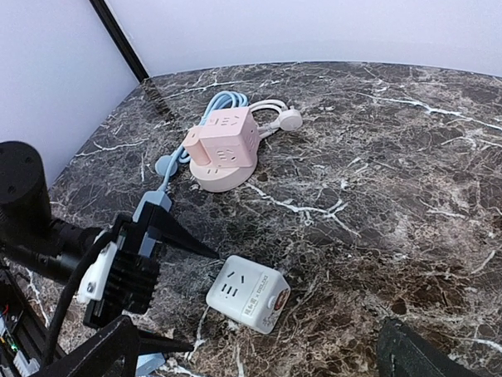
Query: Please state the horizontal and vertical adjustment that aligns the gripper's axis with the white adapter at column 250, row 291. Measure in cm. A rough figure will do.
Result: 1 centimetre left, then 10 centimetres down
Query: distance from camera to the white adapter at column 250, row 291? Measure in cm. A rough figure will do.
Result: approximately 24 centimetres
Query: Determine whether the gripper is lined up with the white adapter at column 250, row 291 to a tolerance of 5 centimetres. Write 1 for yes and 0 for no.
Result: 0
